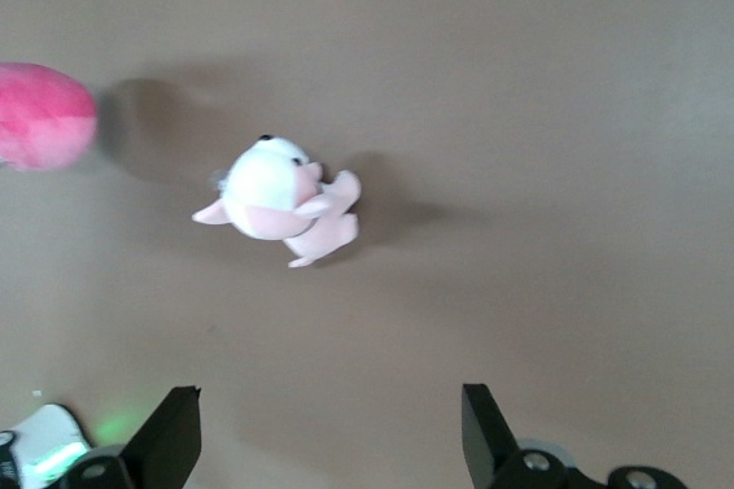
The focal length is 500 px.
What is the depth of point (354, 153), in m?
0.649
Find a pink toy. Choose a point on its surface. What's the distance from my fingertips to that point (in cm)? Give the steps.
Where the fingertips would meet: pixel (330, 397), depth ≈ 16.4 cm
Pink toy: pixel (23, 116), depth ≈ 67.3 cm
Forward = object depth − fingertip depth = 67.3 − 16.4 = 50.9 cm
Right of the fingertips ≈ -44.9 cm
Down from the fingertips ≈ -19.3 cm
Distance = √(forward² + right² + down²) = √(50.9² + (-44.9)² + (-19.3)²) = 70.6 cm
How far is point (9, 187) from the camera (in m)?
1.000
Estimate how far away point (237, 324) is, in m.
0.772
